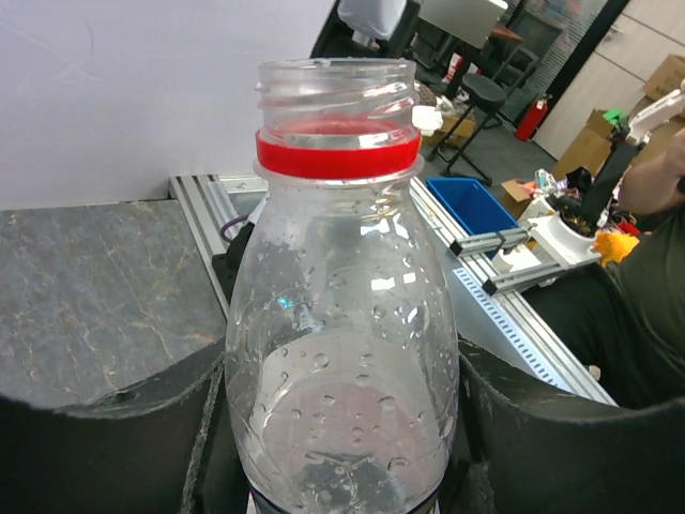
What distance is the point at x=529, y=79 from the camera at? No need to be exact. Spell it out.

Three hundred eighty centimetres

What's the range from the camera to the point at x=249, y=160? No need to be exact. Spell it out.

Eighty-three centimetres

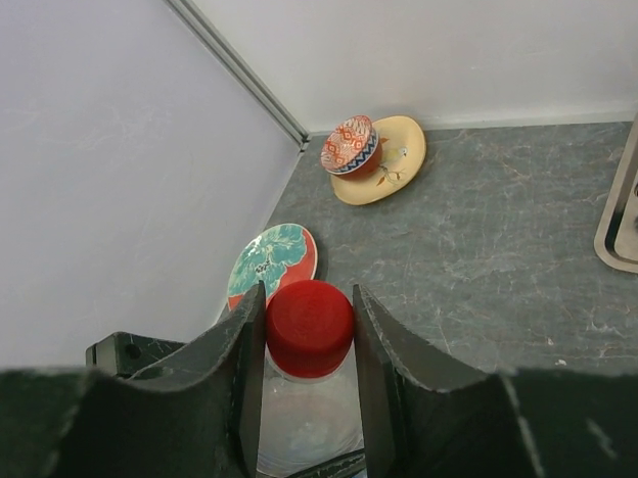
What distance is the point at x=153, y=41 from the camera at? No need to be exact. Spell it out.

Seventy-three centimetres

What's the range from the camera to the point at x=28, y=90? No need to be exact. Spell it out.

Sixty centimetres

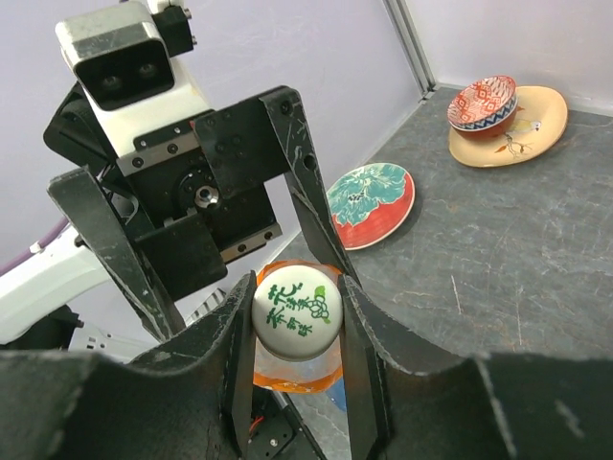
What distance is the point at x=608, y=247 from the camera at? No need to be exact. Spell it out.

Fifty centimetres

What's the range from the camera to the point at x=173, y=175? No need to be exact. Spell it out.

Twenty-two centimetres

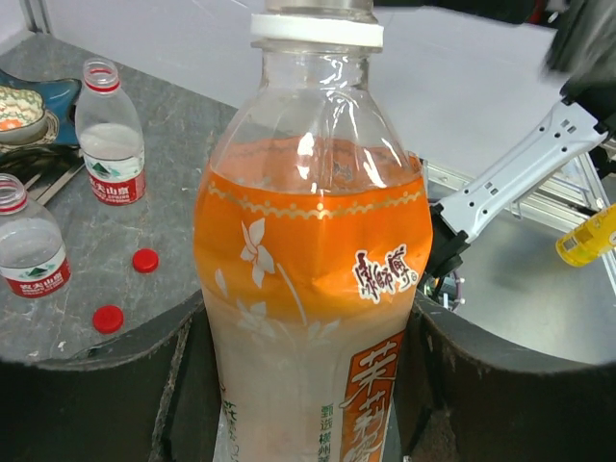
What distance is the point at x=428, y=386 from the camera at? No need to be exact. Spell it out.

Eight centimetres

What's the range from the camera to the point at x=493, y=390? No need to be exact. Spell it out.

Five centimetres

